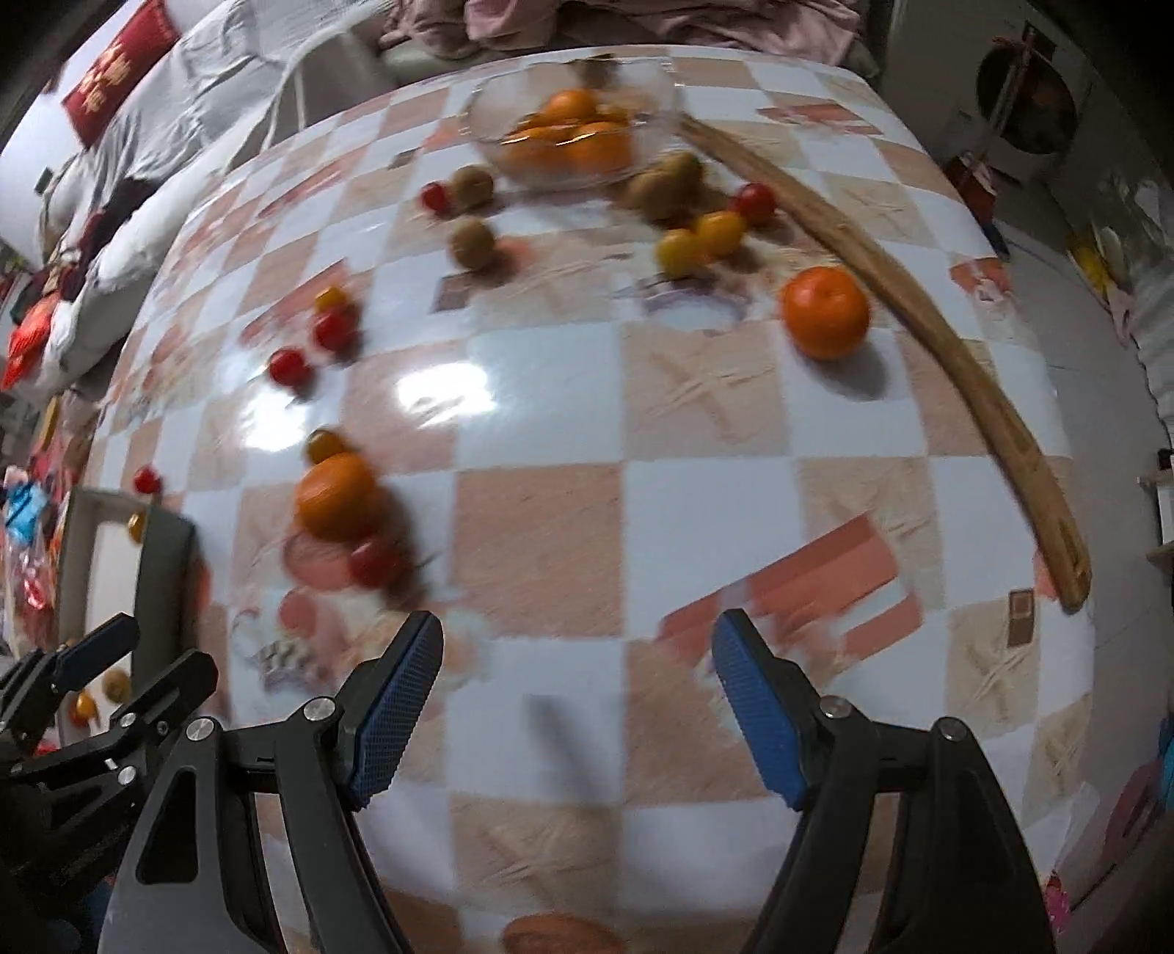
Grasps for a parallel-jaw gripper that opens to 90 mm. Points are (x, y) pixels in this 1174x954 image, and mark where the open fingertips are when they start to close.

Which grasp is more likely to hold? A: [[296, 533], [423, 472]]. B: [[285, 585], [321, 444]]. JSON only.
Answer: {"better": "A", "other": "misses"}

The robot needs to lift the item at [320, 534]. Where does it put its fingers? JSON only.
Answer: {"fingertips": [[310, 553], [413, 503]]}

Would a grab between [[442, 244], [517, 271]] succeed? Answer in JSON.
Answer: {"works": true}

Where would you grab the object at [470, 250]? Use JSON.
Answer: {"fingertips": [[437, 277], [520, 237]]}

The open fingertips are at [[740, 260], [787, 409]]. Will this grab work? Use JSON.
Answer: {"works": false, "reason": "slips"}

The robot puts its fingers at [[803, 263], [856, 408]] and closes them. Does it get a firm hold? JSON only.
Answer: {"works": true}

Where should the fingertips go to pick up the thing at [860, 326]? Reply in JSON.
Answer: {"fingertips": [[754, 292], [875, 365]]}

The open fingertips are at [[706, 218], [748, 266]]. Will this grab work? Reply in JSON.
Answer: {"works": true}

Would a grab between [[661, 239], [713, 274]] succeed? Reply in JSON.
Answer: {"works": true}

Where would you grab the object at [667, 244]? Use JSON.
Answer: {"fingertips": [[633, 235], [773, 259]]}

